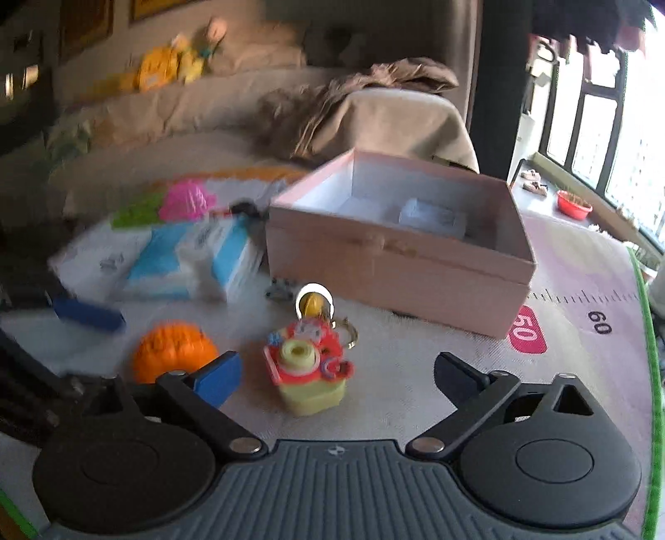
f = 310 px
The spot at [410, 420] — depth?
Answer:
6.4 inches.
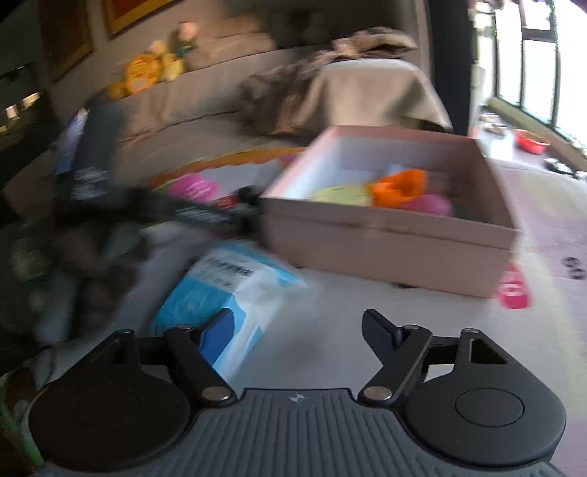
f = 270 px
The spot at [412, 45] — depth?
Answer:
24.0 inches.
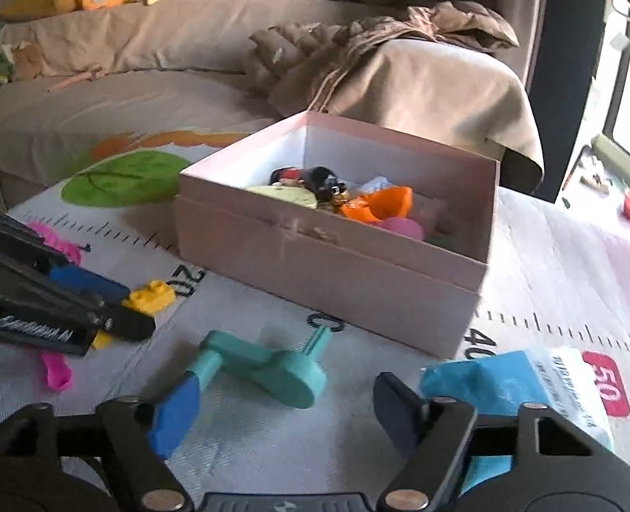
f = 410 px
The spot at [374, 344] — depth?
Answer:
9.5 inches.
